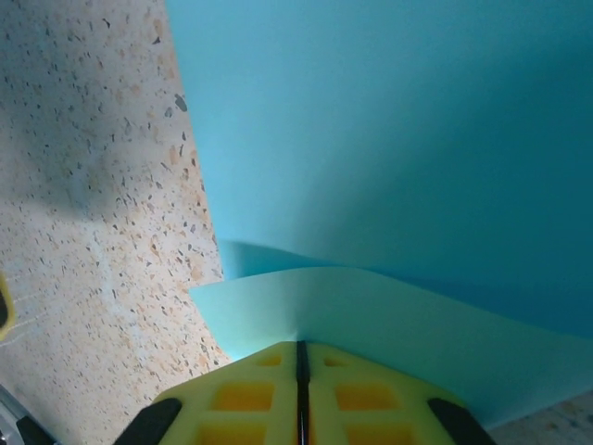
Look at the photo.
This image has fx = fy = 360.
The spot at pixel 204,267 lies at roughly 10.7 centimetres from the camera.
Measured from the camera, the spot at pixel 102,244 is 14.3 centimetres away.
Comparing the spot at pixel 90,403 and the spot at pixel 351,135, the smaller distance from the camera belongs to the spot at pixel 351,135.
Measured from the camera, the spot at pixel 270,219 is 8.5 centimetres away.
